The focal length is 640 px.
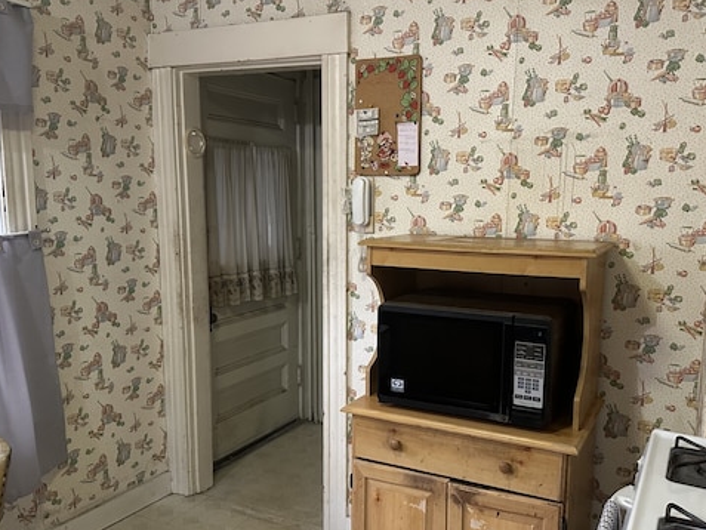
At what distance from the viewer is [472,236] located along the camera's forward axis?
230 cm

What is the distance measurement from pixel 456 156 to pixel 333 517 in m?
1.60

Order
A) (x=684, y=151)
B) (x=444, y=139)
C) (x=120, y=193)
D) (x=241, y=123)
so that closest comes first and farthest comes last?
(x=684, y=151) → (x=444, y=139) → (x=120, y=193) → (x=241, y=123)

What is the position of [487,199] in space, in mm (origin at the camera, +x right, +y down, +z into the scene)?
(479, -233, 2263)

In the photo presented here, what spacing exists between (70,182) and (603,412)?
2.19 meters

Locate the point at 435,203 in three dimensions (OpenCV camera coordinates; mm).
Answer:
(308, -226, 2365)

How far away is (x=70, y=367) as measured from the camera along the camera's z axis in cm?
265

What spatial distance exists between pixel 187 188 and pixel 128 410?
104cm

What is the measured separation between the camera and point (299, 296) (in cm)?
406

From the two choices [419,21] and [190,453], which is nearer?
[419,21]

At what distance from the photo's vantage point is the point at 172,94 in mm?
2918

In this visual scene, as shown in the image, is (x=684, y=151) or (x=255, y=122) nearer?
(x=684, y=151)

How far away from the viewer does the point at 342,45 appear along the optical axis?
248 centimetres

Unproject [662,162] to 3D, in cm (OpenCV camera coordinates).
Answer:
(97, -32, 197)

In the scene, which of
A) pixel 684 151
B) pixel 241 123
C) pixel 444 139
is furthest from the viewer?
pixel 241 123

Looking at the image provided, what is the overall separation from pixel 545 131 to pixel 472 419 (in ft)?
3.27

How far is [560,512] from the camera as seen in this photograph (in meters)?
1.73

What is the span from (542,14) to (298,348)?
101 inches

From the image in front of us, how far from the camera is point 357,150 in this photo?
2.50 meters

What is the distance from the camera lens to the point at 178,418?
308 centimetres

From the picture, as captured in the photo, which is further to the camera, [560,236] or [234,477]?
[234,477]

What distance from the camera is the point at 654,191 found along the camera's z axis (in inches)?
78.1

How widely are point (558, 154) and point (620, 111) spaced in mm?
230
